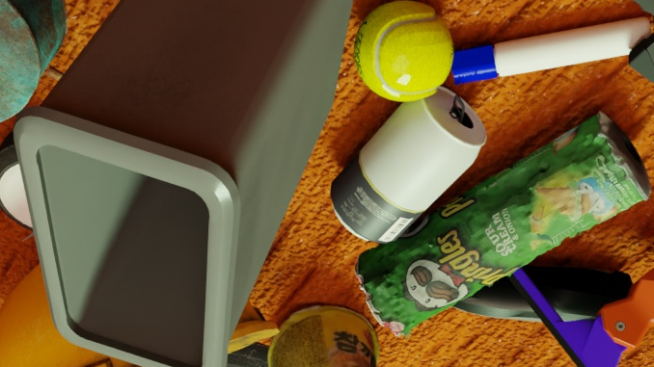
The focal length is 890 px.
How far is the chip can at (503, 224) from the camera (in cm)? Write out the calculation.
Edge pixels: (366, 302), (635, 149)
Physical size across the view: about 22.9 cm
Size in the image = sqrt((635 - 366)^2 + (302 - 149)^2) = 309 px
Depth = focal length * physical size / size in the image = 890 * 22.9 / 309 = 66.0 cm
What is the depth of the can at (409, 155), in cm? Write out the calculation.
Edge pixels: (343, 226), (467, 103)
Physical size across the view: about 12.4 cm
Size in the image = sqrt((467 - 343)^2 + (226 - 103)^2) = 175 px
Depth = focal length * physical size / size in the image = 890 * 12.4 / 175 = 63.1 cm
